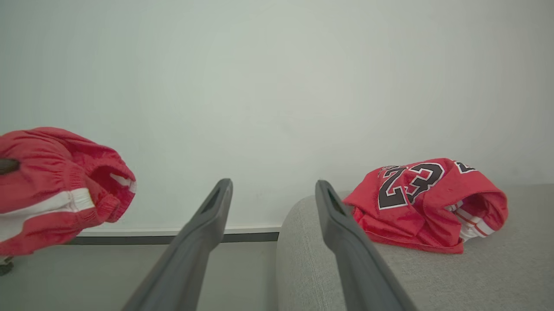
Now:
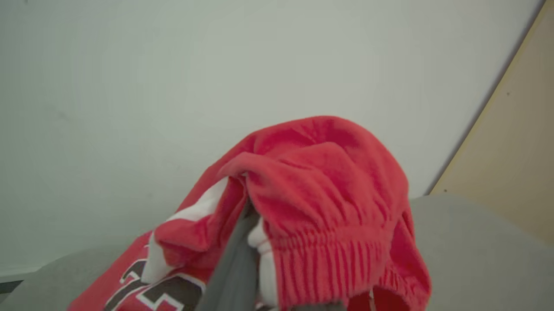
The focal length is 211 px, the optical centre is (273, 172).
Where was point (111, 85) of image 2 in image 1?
[295, 104]
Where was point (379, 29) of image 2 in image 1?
[471, 33]
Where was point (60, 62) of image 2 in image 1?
[272, 95]
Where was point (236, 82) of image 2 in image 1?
[365, 91]
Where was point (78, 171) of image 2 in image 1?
[271, 157]
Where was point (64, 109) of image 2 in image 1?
[270, 120]
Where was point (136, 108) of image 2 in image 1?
[306, 116]
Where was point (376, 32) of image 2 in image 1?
[469, 36]
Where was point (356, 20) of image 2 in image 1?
[451, 31]
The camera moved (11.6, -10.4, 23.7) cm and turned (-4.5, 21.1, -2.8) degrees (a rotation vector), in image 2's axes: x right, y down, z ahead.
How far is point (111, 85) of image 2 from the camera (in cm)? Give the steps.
In image 1: (295, 104)
Lens distortion: small
Corrected for the turn = (295, 104) rotated by (4.5, -21.1, 2.8) degrees = (219, 82)
Shift in x = 219 - 111 = 108 px
Pixels from centre = 219 - 273 = -54 px
Depth = (focal length * move right - pixels from centre * move ahead) / shift = (211 * 11.6 - (-54) * 23.7) / 108 = (2447.6 - (-1279.8)) / 108 = 3727.4 / 108 = 34.5 cm
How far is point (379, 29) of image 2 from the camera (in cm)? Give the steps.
In image 1: (471, 33)
Lens distortion: too large to triangulate
Depth by eye: about 44.5 cm
